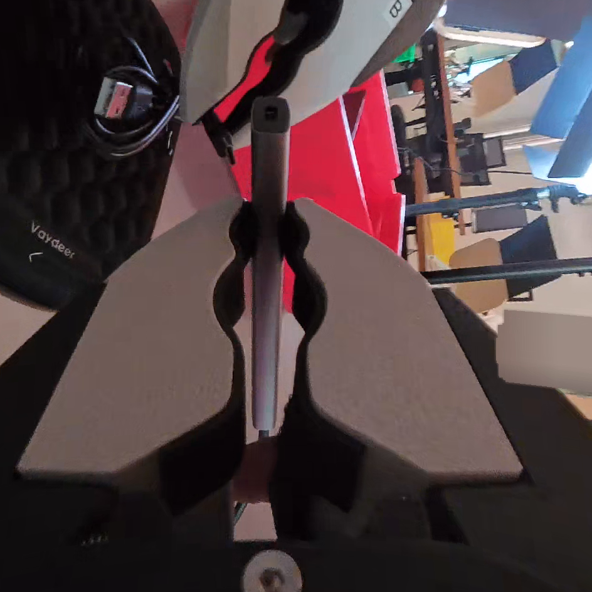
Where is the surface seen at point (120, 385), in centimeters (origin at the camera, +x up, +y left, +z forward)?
(-1.3, 2.7, 7.6)

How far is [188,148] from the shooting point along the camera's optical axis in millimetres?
332

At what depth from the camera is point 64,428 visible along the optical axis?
0.229 feet

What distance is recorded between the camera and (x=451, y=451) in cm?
7.1

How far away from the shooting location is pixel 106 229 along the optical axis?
0.224 m

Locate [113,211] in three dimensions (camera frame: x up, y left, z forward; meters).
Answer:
(0.041, 0.087, 0.229)

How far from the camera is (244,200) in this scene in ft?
0.394

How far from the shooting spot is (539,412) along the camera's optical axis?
0.077 meters

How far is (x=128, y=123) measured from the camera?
0.238 meters

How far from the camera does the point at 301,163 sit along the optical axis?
1.199 feet

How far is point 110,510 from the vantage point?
0.064 metres
